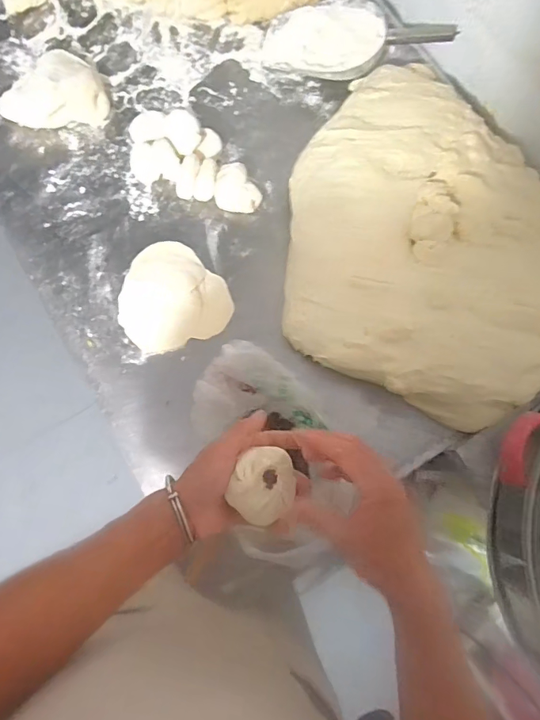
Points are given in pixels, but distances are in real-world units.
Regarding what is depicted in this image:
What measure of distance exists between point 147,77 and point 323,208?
0.426 metres

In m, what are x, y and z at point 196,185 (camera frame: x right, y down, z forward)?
(-0.116, -0.275, 0.695)

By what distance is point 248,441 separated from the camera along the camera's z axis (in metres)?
0.413

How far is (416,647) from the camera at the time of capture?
328mm

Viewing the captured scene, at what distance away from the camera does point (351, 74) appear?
73.5cm

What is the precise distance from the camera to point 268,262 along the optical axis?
69.7 cm

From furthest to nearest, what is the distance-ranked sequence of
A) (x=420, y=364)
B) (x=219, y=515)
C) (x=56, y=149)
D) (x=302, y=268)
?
(x=56, y=149), (x=302, y=268), (x=420, y=364), (x=219, y=515)

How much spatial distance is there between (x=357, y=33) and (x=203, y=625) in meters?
0.888

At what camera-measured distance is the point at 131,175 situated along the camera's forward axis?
28.52 inches

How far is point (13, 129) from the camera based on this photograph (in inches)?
28.97

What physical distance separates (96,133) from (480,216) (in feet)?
2.040

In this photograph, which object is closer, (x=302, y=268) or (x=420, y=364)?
(x=420, y=364)

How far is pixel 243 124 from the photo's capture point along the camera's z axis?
75.4 cm

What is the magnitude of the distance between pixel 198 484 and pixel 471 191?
53.2 cm

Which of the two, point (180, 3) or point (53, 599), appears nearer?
point (53, 599)

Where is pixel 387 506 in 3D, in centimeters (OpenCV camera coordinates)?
(8.9, 11.0, 33.6)

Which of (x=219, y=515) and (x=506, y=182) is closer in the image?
(x=219, y=515)

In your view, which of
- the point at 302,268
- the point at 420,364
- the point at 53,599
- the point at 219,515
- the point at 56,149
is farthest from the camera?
the point at 56,149

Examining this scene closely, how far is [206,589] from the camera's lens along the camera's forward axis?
21.30 inches

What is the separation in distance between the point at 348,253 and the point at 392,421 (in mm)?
252

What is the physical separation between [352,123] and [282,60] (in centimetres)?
22.8

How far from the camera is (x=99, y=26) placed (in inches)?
31.45

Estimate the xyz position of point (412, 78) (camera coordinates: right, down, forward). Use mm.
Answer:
(225, -445, 706)
